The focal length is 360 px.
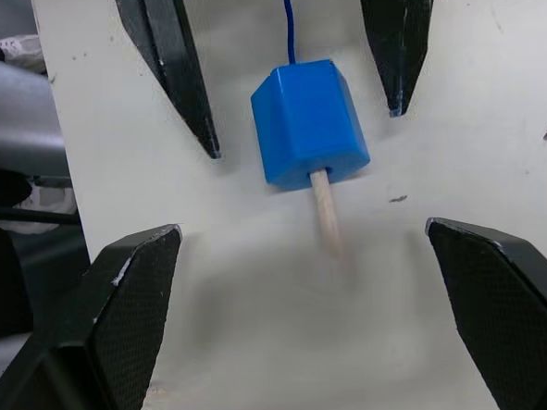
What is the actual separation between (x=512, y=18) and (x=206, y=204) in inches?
5.38

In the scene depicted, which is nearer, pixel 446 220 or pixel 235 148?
pixel 446 220

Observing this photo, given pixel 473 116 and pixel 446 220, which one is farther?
pixel 473 116

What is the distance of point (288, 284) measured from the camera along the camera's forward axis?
0.381 ft

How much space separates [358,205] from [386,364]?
50 mm

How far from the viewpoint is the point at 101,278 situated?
66 mm

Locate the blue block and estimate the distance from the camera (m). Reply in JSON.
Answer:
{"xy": [310, 123], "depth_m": 0.102}

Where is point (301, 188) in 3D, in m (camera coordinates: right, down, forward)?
(0.009, -0.005, 0.120)

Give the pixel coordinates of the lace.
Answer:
(290,23)

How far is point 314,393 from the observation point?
0.108 metres

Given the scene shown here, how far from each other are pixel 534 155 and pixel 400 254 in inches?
2.38

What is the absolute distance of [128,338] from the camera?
6.7 centimetres

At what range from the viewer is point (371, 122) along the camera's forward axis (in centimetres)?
12.5

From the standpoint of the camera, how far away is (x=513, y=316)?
6.7 cm

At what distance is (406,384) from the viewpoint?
0.345 ft

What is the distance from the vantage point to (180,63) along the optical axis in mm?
96

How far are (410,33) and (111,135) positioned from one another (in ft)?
0.334

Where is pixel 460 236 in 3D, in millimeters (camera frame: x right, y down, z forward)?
(44, 7, 85)
